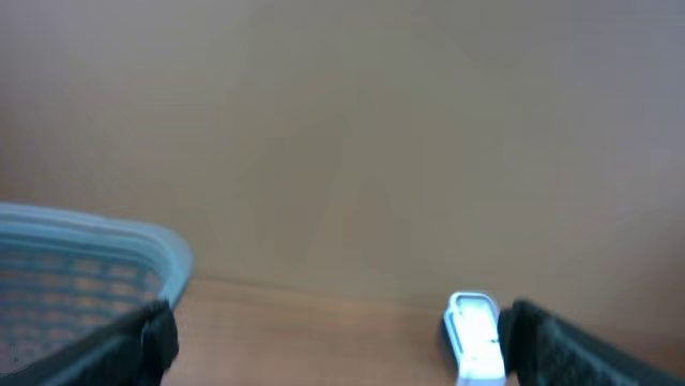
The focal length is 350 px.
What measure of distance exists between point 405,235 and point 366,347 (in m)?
0.21

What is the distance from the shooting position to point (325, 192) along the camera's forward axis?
0.59m

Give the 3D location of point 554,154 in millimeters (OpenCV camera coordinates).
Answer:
(339, -62, 553)

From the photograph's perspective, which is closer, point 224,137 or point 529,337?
point 529,337

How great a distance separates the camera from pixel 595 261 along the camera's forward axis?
25.47 inches

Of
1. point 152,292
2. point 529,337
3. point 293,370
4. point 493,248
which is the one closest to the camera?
point 529,337

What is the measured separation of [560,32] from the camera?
471 mm

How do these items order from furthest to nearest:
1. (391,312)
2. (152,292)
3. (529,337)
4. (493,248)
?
(391,312) → (493,248) → (152,292) → (529,337)

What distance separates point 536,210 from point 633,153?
0.17 m

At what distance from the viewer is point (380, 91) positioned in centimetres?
51.2

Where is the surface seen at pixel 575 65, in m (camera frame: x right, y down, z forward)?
(0.330, -0.182, 0.490)

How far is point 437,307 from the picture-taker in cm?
70.5

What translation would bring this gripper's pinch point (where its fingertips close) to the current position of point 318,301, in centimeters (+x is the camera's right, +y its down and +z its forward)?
(-4.8, 17.8, 58.6)

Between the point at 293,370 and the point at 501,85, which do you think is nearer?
the point at 501,85

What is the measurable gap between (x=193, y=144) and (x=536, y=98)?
532 mm

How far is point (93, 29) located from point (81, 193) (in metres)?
0.28

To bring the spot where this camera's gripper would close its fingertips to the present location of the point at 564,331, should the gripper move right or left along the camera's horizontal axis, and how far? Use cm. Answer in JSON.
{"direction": "right", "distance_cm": 4.8}

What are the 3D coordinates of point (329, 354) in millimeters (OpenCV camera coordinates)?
(-24, 267, 578)

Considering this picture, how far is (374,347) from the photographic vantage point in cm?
60.3

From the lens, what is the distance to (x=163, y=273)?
322 millimetres

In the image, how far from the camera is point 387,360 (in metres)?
0.58

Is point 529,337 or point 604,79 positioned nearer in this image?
point 529,337

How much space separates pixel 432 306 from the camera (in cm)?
70.3

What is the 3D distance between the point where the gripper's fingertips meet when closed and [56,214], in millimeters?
363

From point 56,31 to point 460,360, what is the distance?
0.78 metres

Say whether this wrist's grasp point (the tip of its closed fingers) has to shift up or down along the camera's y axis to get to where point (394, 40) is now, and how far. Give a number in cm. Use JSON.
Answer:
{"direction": "up", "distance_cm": 24.6}

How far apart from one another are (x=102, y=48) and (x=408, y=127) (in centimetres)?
45.8
